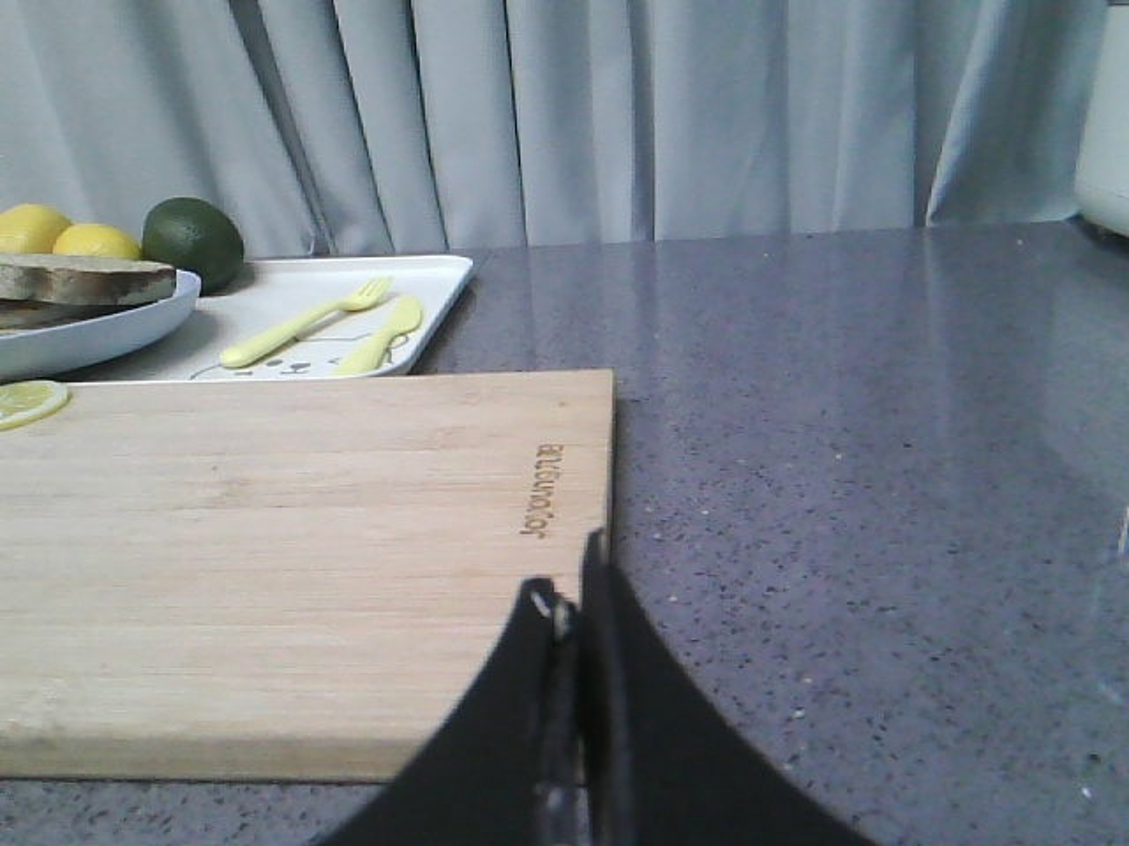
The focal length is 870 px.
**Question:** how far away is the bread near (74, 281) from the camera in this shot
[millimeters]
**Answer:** 469 millimetres.

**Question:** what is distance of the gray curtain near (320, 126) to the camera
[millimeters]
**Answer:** 734 millimetres.

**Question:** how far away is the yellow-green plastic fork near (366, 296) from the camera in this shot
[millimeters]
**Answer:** 601 millimetres.

